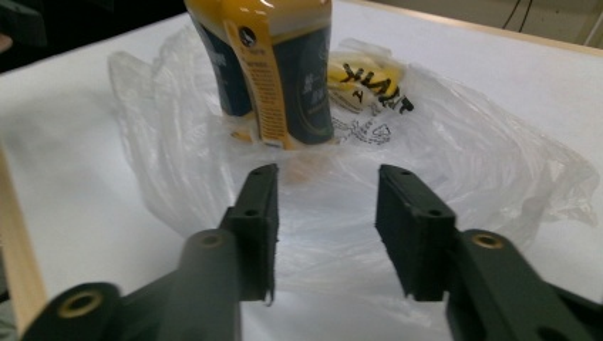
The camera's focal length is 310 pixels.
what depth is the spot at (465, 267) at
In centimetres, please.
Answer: 6.6 centimetres
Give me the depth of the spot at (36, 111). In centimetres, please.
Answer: 35.3 centimetres
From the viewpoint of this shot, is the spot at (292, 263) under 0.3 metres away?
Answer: yes
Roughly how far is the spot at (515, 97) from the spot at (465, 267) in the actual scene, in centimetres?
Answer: 29.1 centimetres
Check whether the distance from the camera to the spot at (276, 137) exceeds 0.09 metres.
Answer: yes
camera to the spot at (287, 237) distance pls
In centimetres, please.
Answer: 20.5 centimetres
